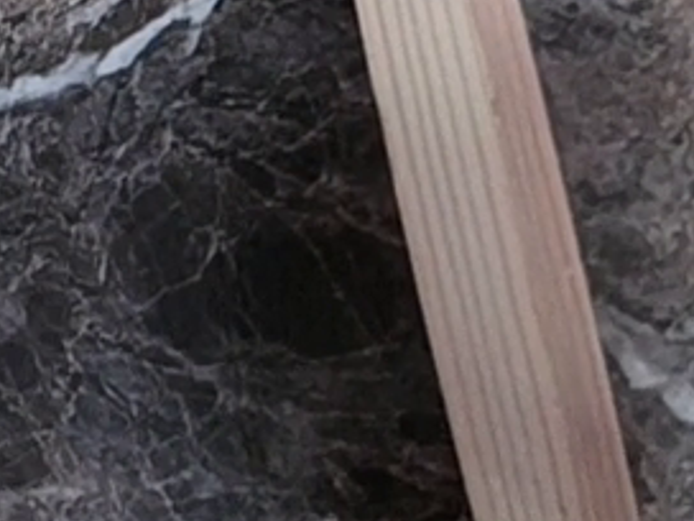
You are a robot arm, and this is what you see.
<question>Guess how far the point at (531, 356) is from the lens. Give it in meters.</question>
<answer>0.110m.</answer>
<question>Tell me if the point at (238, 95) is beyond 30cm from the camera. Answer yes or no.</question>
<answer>No.</answer>
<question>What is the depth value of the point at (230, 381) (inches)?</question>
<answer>5.3in.</answer>
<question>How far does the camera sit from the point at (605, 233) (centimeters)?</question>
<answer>12.2cm.</answer>
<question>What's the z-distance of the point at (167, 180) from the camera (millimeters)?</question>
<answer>135mm.</answer>
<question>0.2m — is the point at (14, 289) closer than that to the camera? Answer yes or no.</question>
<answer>Yes.</answer>
